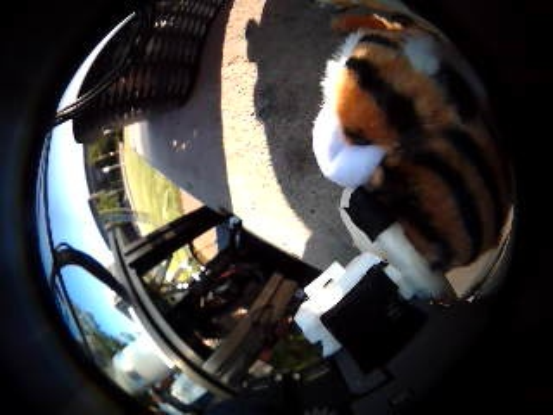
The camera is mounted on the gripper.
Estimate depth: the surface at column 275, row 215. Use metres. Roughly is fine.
About 0.12 m

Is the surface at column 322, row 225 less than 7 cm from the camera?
Nope

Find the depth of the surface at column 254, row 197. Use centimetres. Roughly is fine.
About 13 cm

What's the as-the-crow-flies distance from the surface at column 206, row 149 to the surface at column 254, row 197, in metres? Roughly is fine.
About 0.08 m

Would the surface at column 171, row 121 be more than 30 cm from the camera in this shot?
Nope

